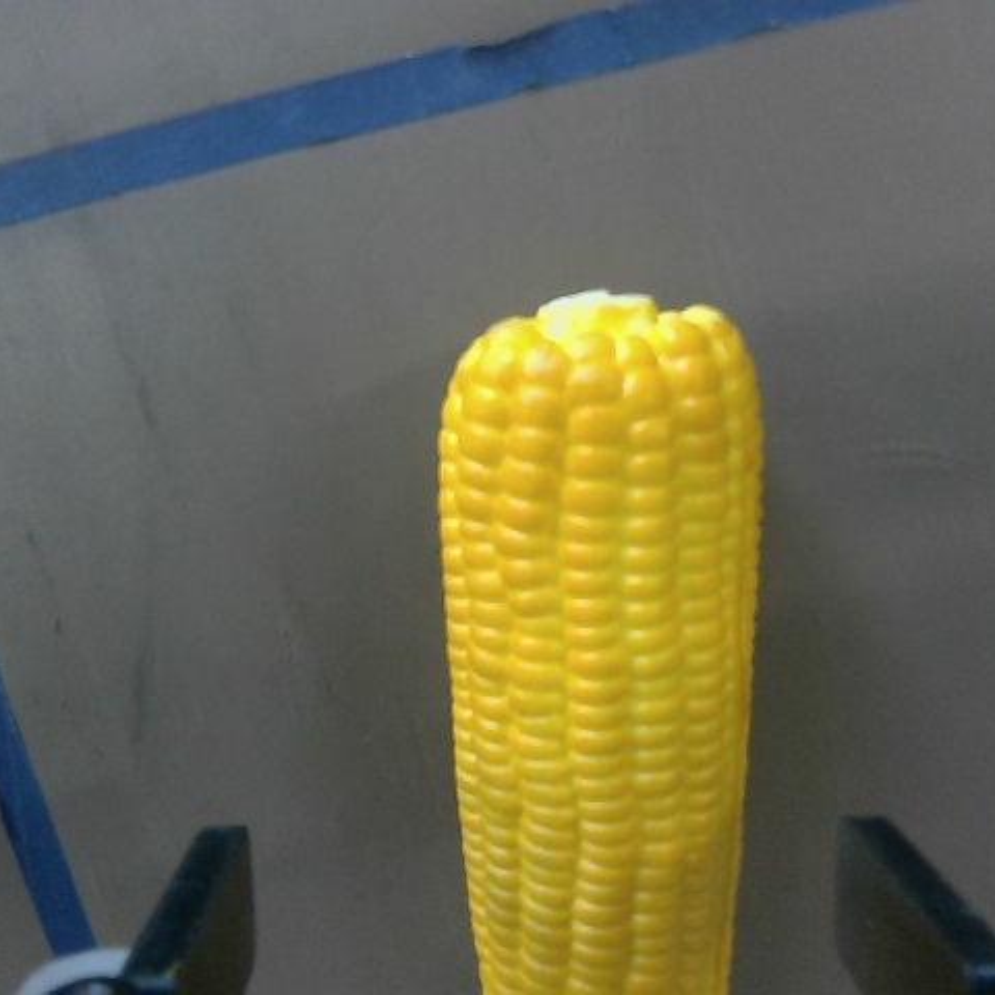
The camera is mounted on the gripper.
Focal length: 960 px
The gap between the jaw tips and the corn at pixel (602, 664) is about 44 mm.
